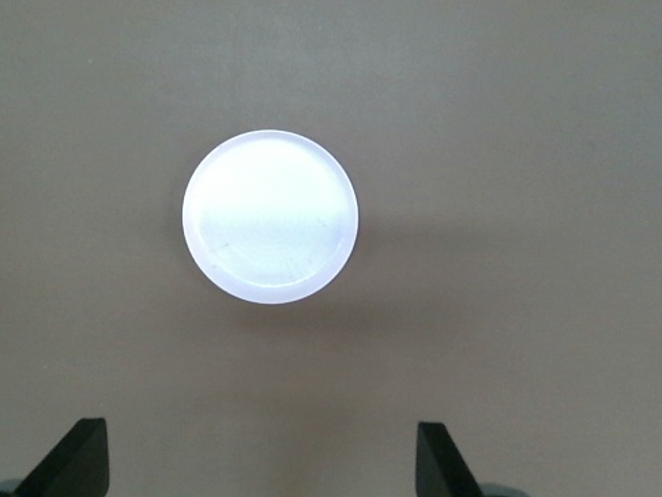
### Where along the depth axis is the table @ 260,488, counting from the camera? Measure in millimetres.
632 millimetres.

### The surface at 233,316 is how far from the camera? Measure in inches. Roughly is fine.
23 inches.

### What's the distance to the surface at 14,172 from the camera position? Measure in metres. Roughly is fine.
0.55 metres.

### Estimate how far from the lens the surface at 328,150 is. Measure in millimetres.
561 millimetres.

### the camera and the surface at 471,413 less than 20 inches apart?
No.

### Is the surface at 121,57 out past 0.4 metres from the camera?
Yes.

